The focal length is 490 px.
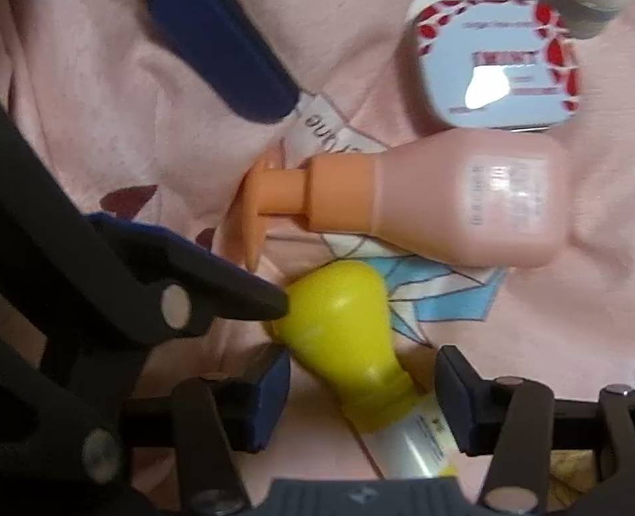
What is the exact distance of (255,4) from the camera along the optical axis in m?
0.12

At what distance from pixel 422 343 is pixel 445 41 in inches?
4.11

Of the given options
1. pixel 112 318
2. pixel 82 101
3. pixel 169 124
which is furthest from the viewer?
pixel 169 124

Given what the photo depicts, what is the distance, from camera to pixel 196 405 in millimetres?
86

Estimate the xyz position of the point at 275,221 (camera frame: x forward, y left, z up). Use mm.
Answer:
(168, 14, 12)

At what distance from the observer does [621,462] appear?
2.32 inches

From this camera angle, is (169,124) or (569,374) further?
(569,374)

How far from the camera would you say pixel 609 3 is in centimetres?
14.0

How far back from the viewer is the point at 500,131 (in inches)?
5.83

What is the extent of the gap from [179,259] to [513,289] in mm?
131

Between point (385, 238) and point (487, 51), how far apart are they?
0.07 m

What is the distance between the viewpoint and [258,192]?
0.519 feet

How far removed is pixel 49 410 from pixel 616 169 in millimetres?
189

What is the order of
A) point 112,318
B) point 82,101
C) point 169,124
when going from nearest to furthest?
point 112,318, point 82,101, point 169,124

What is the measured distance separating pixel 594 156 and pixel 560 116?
0.076 feet

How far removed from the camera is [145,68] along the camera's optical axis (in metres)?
0.11

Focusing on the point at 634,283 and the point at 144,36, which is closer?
the point at 144,36

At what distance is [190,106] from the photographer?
0.13m

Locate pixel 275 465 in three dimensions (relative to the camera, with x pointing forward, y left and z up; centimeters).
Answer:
(16.6, 1.6, -7.3)

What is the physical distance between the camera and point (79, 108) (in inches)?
4.05

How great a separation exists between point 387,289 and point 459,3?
0.338 feet

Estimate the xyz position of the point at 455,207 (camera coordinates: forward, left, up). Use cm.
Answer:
(14.2, -4.0, 1.5)
